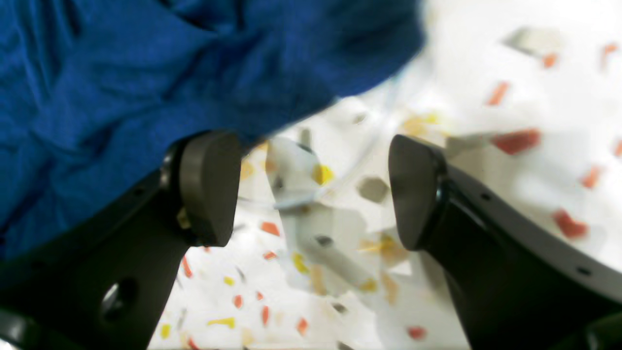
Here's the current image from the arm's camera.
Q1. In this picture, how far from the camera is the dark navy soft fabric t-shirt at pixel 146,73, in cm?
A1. 11.7cm

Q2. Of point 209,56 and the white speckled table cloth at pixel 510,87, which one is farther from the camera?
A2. point 209,56

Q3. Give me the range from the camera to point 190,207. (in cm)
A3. 7.6cm

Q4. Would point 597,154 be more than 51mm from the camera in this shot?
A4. yep

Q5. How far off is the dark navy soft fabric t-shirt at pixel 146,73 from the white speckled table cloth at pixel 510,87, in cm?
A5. 14.6cm

